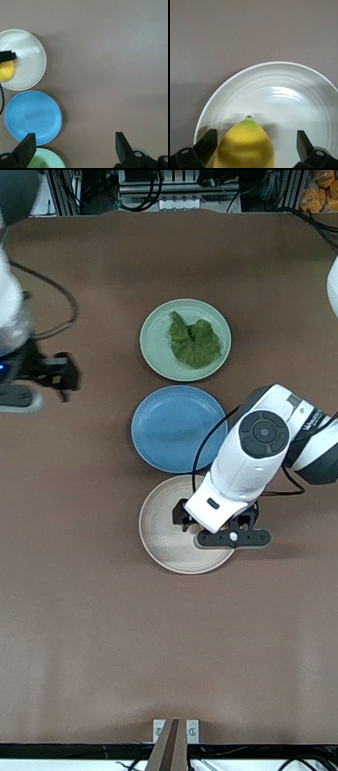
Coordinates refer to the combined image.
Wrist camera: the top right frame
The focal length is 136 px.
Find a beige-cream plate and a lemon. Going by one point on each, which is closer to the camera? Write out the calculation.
Beige-cream plate: pixel (310, 105), depth ≈ 18.2 cm
Lemon: pixel (246, 145), depth ≈ 12.7 cm
Compare the depths: 12.7 < 18.2
Answer: lemon
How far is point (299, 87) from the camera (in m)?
0.175
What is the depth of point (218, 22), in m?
0.168
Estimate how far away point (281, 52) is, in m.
0.183
